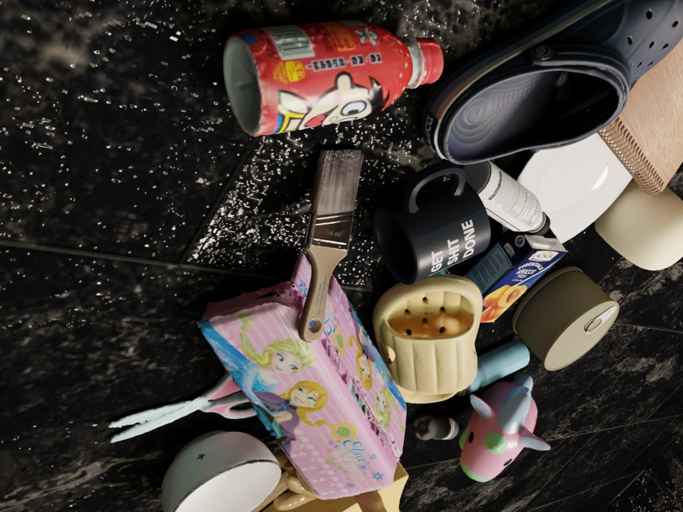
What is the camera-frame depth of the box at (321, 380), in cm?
60.8
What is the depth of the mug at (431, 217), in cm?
57.7
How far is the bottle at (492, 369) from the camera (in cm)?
91.9
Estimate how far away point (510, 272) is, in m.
0.71
